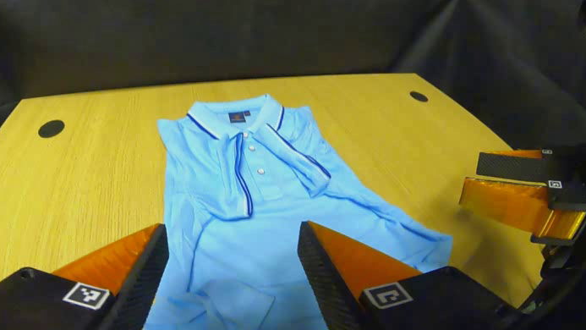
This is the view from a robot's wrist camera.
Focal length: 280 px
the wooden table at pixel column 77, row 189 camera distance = 27.5 centimetres.
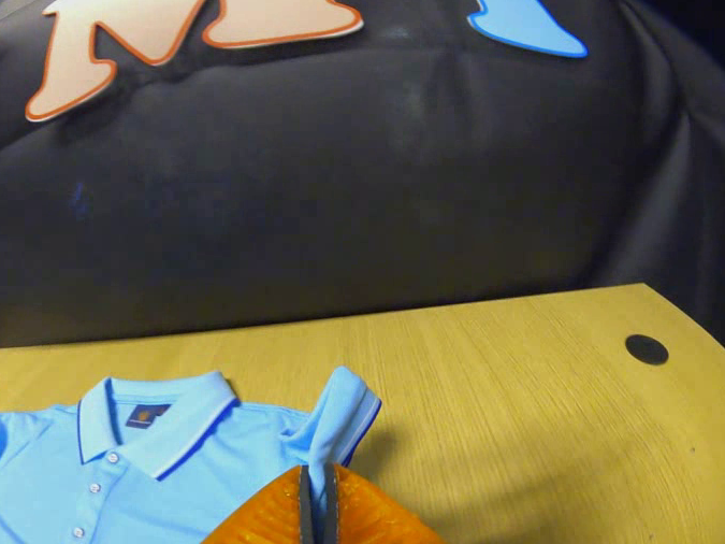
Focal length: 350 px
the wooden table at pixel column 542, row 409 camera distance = 21.9 centimetres.
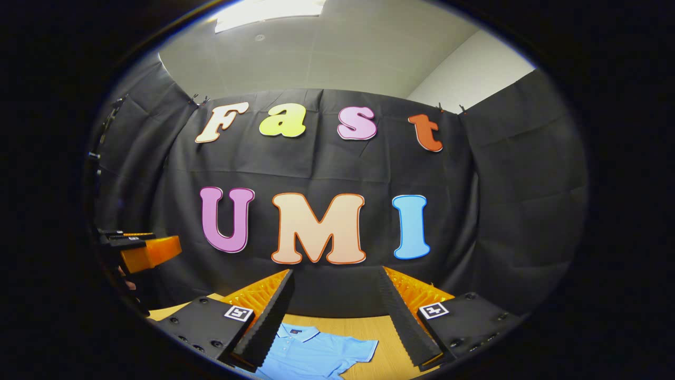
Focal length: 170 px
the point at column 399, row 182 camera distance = 71.2 centimetres.
